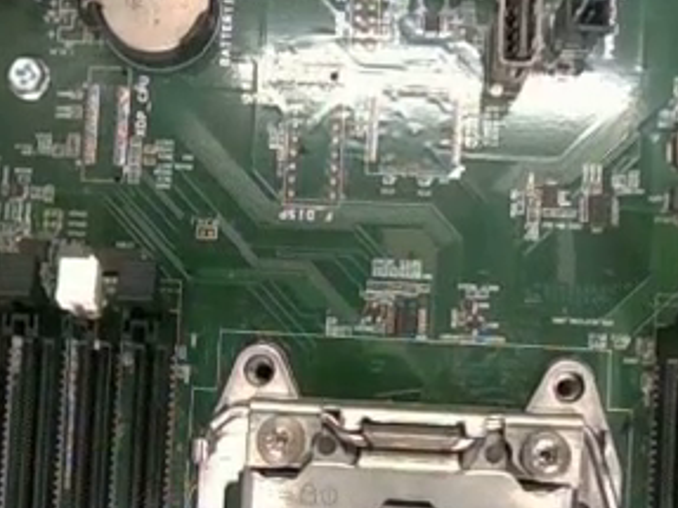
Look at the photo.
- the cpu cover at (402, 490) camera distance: 6.3 inches
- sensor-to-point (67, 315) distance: 6.5 inches
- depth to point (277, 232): 6.8 inches
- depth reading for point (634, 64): 7.0 inches
